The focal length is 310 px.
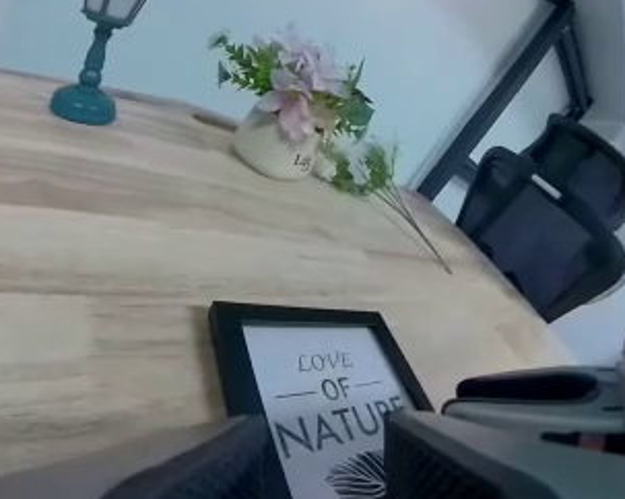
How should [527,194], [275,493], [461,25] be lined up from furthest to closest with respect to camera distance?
[461,25] → [527,194] → [275,493]

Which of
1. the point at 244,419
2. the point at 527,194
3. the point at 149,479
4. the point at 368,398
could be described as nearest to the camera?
the point at 149,479

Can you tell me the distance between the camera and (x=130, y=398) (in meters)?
0.126

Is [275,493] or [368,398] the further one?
[368,398]

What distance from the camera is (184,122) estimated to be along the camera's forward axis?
0.406 metres

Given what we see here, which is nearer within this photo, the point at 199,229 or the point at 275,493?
the point at 275,493

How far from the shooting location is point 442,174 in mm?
1280

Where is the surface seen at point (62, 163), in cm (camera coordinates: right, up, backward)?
(-20.8, 7.3, -21.6)

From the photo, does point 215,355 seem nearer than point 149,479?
No

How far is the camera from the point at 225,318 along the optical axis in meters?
0.179

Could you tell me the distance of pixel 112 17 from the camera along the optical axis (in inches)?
9.00

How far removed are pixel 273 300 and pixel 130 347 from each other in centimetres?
10.9

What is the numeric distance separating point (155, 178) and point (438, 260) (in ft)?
1.455

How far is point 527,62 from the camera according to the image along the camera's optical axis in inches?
39.80

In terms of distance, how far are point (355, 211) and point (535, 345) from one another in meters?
0.411

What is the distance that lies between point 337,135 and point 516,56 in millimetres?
1257

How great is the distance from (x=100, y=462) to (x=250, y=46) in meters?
0.388

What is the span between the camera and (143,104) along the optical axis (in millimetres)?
387

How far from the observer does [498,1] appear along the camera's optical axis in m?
0.857

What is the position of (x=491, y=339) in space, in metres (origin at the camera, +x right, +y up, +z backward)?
(0.253, -0.126, -0.388)

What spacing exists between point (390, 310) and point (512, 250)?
627mm

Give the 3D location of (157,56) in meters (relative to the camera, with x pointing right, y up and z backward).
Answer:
(-0.368, 0.459, -0.629)

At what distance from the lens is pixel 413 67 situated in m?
0.947
